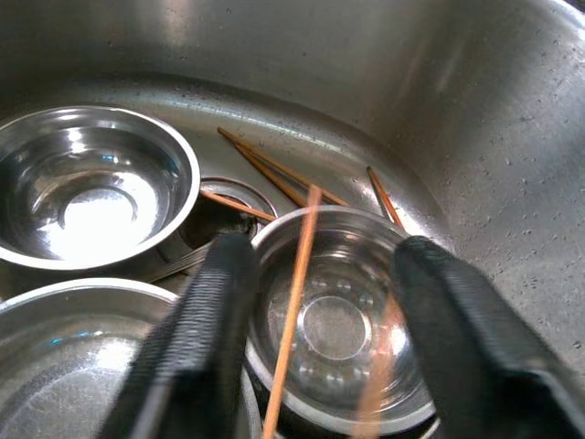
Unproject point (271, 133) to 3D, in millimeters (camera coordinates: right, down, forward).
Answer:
(-24, -81, 371)

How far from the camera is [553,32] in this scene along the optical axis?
22.6cm

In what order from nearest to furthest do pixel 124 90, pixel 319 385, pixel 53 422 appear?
pixel 53 422 < pixel 319 385 < pixel 124 90

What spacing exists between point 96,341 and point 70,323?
1.7 centimetres

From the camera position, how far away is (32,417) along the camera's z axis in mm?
188

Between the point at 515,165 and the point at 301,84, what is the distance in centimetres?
20.0

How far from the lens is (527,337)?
6.0 centimetres

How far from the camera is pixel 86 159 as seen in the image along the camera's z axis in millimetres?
293

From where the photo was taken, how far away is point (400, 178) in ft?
1.122

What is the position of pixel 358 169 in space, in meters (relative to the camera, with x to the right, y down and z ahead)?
(0.062, -0.043, 0.360)

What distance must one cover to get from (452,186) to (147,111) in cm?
28.2

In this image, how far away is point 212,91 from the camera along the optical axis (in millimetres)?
364

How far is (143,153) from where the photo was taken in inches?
11.83

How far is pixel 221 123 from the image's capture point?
368mm

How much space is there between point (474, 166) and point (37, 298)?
296mm

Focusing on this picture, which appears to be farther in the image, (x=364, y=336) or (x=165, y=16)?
(x=165, y=16)

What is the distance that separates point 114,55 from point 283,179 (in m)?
0.187

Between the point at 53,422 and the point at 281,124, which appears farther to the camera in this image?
the point at 281,124

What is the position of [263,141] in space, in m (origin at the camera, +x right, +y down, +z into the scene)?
(-0.031, -0.073, 0.370)

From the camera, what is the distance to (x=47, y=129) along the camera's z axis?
0.926ft

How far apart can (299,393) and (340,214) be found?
127 millimetres

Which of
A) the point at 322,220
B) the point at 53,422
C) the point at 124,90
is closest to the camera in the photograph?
the point at 53,422
